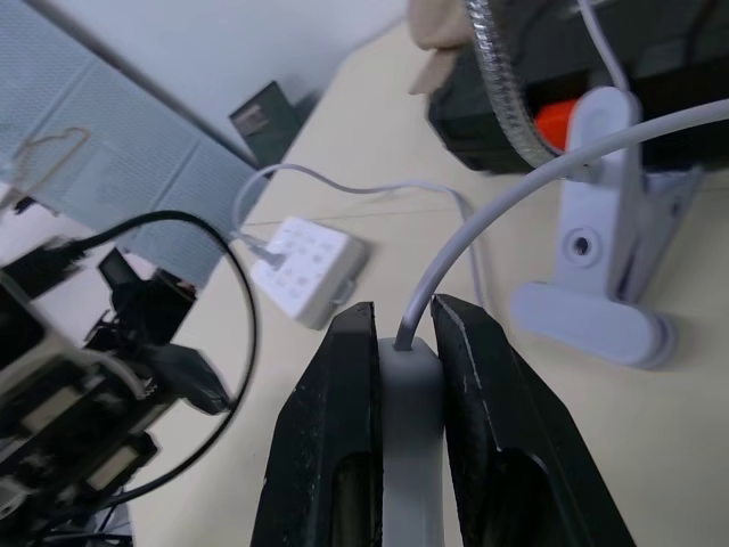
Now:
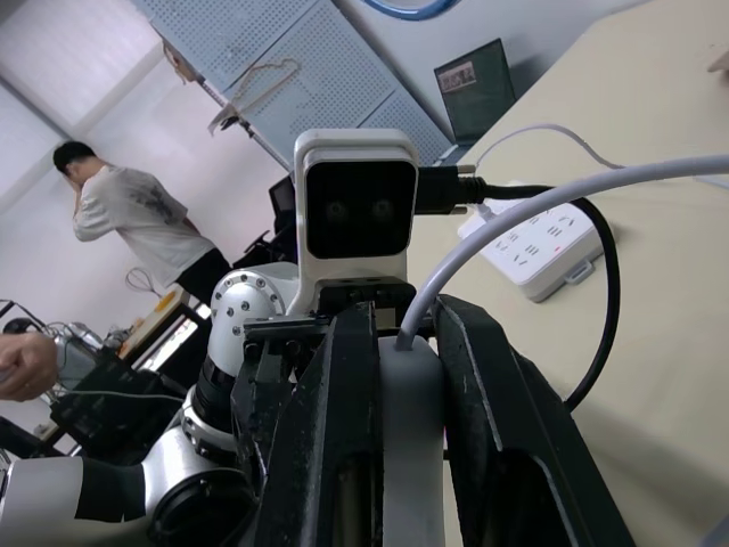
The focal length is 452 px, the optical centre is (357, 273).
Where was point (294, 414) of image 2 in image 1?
on the gripper
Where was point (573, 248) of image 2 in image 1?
[333, 271]
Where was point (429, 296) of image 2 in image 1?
on the gripper
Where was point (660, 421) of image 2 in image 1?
hidden
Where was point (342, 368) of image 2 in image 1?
on the gripper
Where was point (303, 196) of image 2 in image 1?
out of view
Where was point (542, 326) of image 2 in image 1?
hidden
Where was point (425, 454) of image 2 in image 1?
on the gripper
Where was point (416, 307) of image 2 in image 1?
moved
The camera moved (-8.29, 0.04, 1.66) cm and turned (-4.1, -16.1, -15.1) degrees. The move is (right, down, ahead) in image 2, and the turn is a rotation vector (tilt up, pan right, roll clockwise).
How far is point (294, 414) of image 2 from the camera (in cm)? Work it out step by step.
Same point in image 1: it moves with the camera, so can't triangulate
Estimated depth: about 6.9 cm
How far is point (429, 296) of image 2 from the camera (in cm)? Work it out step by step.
Same point in image 1: it moves with the camera, so can't triangulate
Estimated depth: about 9.4 cm
